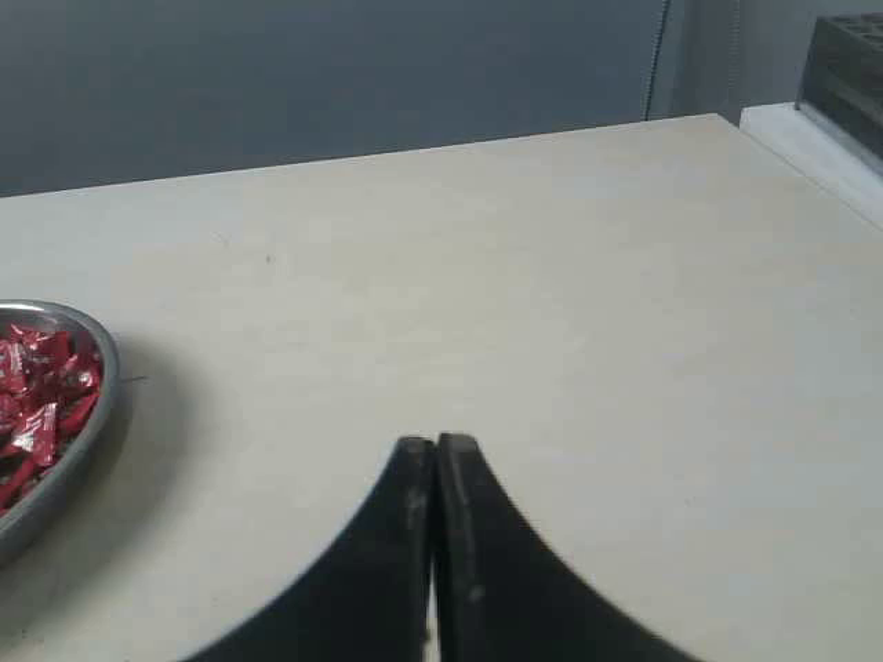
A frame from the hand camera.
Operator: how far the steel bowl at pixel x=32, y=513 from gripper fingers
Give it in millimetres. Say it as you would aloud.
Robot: two hundred fifty-six millimetres
